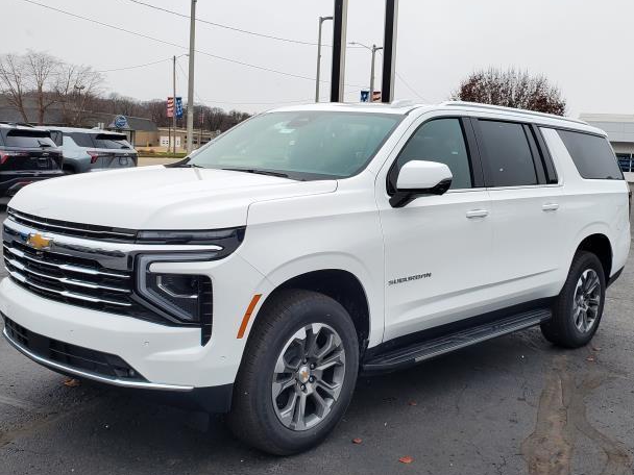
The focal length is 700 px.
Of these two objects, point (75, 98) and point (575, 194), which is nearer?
point (575, 194)

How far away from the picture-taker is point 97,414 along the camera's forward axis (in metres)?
4.09

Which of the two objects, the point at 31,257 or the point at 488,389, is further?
the point at 488,389

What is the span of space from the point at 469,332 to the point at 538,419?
70 centimetres

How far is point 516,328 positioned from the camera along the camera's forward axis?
5.01 metres

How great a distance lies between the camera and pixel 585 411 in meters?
4.54

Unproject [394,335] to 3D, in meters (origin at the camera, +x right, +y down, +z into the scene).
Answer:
(0.46, 0.58, 4.10)

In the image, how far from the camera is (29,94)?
7004 cm

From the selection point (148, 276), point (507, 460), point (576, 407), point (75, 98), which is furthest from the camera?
point (75, 98)

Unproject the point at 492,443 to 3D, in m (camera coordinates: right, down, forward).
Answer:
(1.00, 1.17, 3.96)

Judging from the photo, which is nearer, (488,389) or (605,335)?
(488,389)

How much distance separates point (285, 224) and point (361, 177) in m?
0.72

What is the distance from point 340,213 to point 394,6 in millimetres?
14776

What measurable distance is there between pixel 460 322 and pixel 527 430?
803 millimetres

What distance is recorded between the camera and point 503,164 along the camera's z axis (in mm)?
5022

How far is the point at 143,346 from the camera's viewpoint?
10.0 ft

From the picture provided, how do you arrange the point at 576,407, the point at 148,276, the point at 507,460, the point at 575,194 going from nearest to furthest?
1. the point at 148,276
2. the point at 507,460
3. the point at 576,407
4. the point at 575,194

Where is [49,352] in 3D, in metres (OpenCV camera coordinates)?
(-1.28, 0.55, 3.32)

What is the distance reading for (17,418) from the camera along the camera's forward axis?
400cm

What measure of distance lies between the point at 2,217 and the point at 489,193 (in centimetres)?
1142

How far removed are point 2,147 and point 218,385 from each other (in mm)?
12212

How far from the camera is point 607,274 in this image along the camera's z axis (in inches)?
250

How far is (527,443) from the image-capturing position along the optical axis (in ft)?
13.1
